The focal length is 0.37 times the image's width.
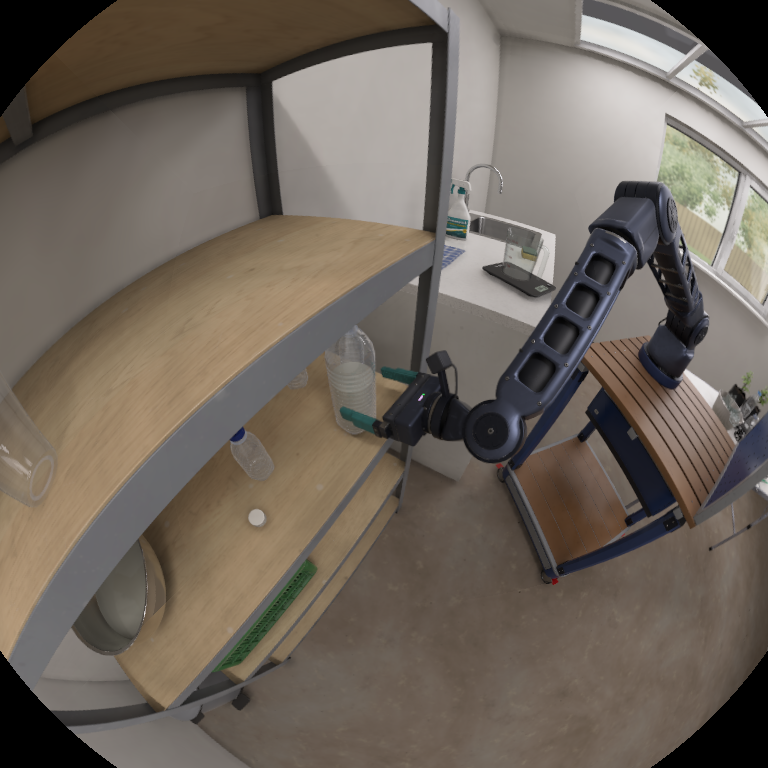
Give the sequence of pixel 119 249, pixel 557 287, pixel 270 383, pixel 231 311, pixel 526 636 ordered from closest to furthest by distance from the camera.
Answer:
pixel 270 383
pixel 231 311
pixel 119 249
pixel 526 636
pixel 557 287

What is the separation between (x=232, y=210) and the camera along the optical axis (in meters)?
0.430

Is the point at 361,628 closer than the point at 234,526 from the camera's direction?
No

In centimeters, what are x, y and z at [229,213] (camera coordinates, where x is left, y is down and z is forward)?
(30.6, -33.8, 42.8)

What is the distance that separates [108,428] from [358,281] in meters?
0.245

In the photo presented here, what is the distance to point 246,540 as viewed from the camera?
387 mm

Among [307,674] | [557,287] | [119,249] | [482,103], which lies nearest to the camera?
[119,249]

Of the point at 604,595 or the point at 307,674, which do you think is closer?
the point at 307,674

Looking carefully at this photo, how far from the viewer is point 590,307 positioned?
288mm

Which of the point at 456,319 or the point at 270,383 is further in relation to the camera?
the point at 456,319

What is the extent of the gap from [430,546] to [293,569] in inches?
34.57

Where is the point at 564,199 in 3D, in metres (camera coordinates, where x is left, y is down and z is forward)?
(-1.422, -1.454, 1.561)

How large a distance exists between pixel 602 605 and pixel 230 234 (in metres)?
1.922

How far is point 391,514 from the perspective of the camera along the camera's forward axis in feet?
3.573

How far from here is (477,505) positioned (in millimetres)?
1202

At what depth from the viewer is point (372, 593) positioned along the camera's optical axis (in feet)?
3.050

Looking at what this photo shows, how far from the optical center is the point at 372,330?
958 millimetres

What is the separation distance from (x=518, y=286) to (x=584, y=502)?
1.038 m

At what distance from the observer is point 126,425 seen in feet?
0.433

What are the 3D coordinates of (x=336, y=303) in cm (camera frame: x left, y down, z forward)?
(4.0, -6.8, 23.1)

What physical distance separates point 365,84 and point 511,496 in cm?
173.9

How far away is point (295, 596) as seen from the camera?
56.2cm

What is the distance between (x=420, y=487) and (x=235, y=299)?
1230 millimetres
